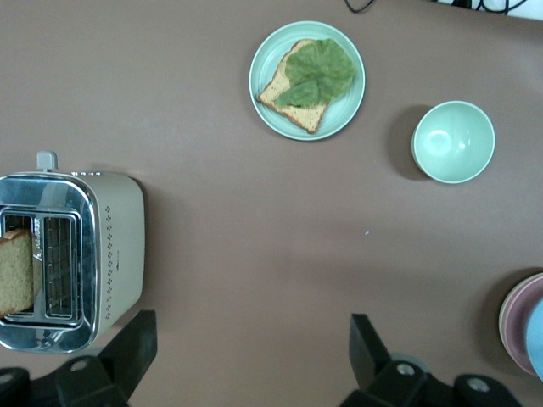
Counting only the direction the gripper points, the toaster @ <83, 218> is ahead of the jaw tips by 27.2 cm.
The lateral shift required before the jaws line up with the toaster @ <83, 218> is 24.3 cm left.
